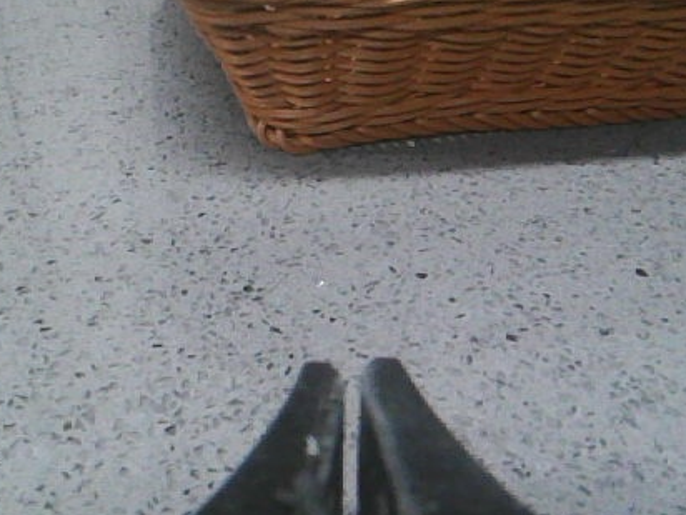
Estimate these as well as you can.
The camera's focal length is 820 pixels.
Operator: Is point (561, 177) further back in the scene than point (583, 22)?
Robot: Yes
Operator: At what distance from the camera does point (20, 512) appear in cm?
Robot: 15.3
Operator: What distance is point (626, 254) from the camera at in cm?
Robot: 22.4
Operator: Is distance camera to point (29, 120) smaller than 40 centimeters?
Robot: Yes
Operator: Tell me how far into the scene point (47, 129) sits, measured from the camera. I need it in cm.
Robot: 26.0
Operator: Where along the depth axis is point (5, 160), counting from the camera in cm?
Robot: 24.4
